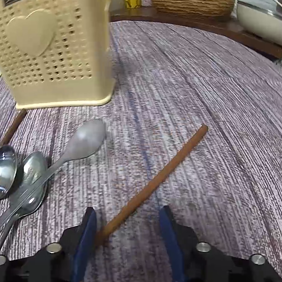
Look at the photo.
3D dist the caddy @ (52, 52) to the chopstick @ (154, 182)	0.156 m
the caddy @ (52, 52) range from camera	0.162 m
depth of the chopstick @ (154, 182)	0.142 m
camera-to-spot at (49, 41) distance	0.152 m
viewer distance to the spot at (213, 170)	0.150 m
est. distance the spot at (14, 29) to the spot at (213, 170)	0.228 m
depth of the spot at (14, 29)	0.135 m
